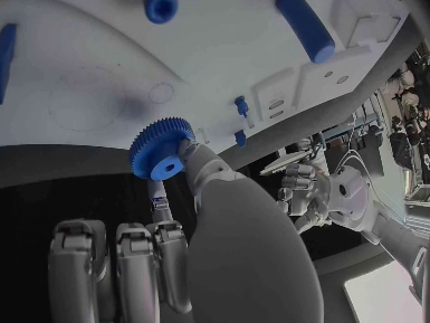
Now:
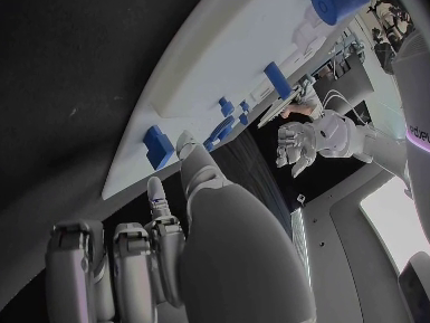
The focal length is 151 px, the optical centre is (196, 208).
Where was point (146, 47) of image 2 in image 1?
out of view
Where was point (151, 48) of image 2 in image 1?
out of view
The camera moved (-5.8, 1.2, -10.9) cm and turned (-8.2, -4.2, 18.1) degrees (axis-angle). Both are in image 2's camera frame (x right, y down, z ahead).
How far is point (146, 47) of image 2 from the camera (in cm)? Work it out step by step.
In image 1: out of view, so can't triangulate
Estimated depth ≈ 6.1 cm
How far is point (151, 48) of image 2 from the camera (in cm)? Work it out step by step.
In image 1: out of view, so can't triangulate
Estimated depth ≈ 6.3 cm
